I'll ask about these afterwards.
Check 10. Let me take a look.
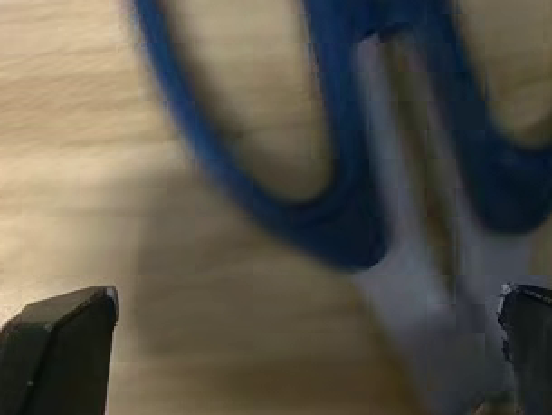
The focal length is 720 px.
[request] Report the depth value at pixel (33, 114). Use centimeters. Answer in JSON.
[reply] {"value_cm": 13}
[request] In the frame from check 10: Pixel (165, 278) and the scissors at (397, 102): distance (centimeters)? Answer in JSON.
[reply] {"value_cm": 5}
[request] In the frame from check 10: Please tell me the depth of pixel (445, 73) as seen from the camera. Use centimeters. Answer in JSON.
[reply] {"value_cm": 12}
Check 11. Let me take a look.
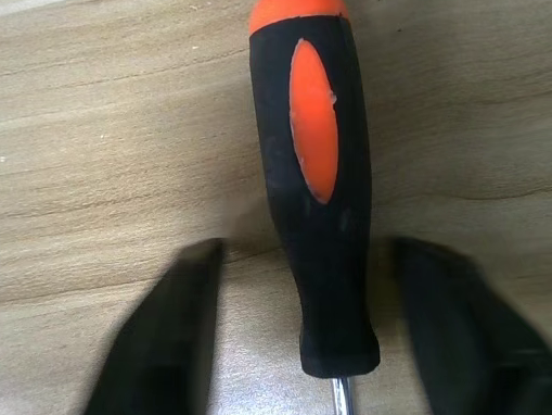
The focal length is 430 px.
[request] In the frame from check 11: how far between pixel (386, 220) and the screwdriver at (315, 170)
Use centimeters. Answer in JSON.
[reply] {"value_cm": 3}
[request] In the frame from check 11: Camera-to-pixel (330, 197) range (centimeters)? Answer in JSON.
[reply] {"value_cm": 9}
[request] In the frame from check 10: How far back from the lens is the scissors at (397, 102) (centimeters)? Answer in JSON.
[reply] {"value_cm": 12}
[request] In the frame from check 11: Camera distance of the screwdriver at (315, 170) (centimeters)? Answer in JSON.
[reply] {"value_cm": 9}
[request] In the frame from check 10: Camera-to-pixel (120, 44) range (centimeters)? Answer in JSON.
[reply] {"value_cm": 13}
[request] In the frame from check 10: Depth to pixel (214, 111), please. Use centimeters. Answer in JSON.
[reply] {"value_cm": 13}
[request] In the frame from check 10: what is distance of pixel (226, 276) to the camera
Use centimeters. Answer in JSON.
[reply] {"value_cm": 12}
